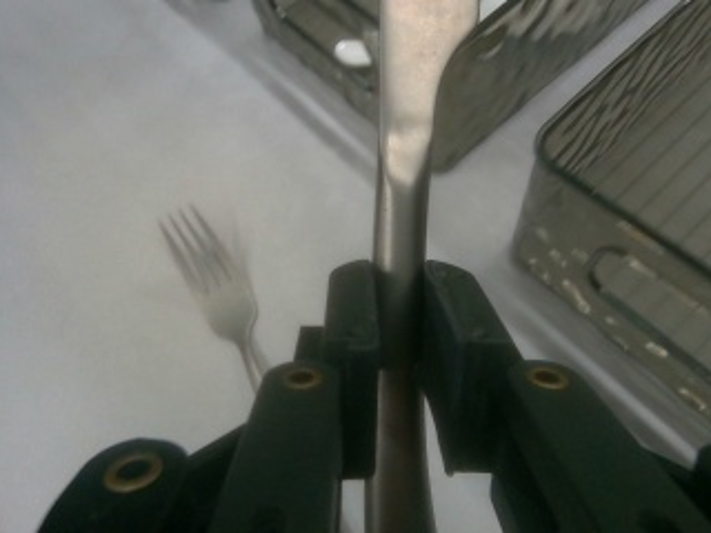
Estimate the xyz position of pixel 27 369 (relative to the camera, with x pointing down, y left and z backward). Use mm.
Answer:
(49, 155, -226)

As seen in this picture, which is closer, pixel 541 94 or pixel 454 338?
pixel 454 338

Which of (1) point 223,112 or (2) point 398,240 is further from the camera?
(1) point 223,112

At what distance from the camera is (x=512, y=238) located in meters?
0.213

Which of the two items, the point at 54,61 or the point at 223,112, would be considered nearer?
the point at 223,112

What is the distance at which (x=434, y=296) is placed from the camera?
3.28 inches

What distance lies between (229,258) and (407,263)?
6.32 inches

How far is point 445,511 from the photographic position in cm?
17.8

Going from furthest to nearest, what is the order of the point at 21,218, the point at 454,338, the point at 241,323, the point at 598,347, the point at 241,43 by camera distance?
1. the point at 241,43
2. the point at 21,218
3. the point at 241,323
4. the point at 598,347
5. the point at 454,338

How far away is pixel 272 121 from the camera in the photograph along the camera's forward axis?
10.18 inches

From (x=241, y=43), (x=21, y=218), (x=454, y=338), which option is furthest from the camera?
(x=241, y=43)

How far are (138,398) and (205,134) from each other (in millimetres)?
140

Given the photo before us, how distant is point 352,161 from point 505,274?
9.3 centimetres

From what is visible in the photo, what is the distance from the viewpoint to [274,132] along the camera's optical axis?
25.5 cm

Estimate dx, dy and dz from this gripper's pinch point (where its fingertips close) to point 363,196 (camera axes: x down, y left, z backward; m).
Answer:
(-0.040, 0.005, -0.121)

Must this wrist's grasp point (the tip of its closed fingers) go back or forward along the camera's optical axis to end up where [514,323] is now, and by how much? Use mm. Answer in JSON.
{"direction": "forward", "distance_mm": 87}

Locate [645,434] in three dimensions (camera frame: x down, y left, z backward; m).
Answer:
(0.062, -0.107, -0.177)

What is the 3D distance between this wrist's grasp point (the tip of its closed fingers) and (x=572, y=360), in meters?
0.114

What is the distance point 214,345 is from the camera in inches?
8.52

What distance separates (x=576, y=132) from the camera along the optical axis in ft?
0.534

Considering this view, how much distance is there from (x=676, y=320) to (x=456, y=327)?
15.8cm

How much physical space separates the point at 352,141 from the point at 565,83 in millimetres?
109

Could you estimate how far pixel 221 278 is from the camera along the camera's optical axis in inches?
8.98

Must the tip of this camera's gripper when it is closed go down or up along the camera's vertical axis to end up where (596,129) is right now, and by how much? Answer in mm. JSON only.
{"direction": "up", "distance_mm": 57}

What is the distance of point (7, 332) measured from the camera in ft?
0.772

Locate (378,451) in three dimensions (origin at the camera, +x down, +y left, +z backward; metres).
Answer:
(0.035, -0.004, -0.092)

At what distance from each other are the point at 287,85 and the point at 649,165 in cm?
18.5
